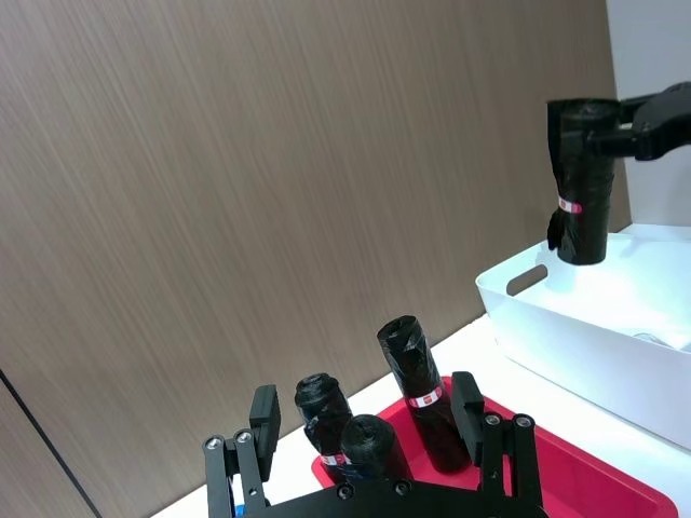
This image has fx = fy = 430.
Operator: From where this photo was taken, how far away is the surface at 404,17?
A) 12.5 centimeters B) 57.4 centimeters C) 26.8 centimeters D) 123.1 centimeters
Robot: B
Operator: How much extra depth does the surface at 203,381 have over the surface at 49,380?
A) 3.9 centimeters B) 13.5 centimeters C) 7.3 centimeters
Robot: C
Operator: Give the depth of the surface at 412,289 relative to the camera.
A) 132.2 centimeters B) 190.4 centimeters C) 63.8 centimeters D) 91.8 centimeters
Robot: C
Operator: checking depth order, the surface at 486,96 or the surface at 174,236 nearer the camera?
A) the surface at 174,236 B) the surface at 486,96
Robot: A
Operator: What is the Euclidean distance between the surface at 486,96 and the surface at 412,289?
A) 31.8 centimeters B) 20.0 centimeters C) 8.0 centimeters D) 12.6 centimeters
Robot: A
Operator: camera to the surface at 448,230 distance pls
A) 15.2 centimeters B) 65.2 centimeters C) 31.5 centimeters D) 135.0 centimeters
Robot: B
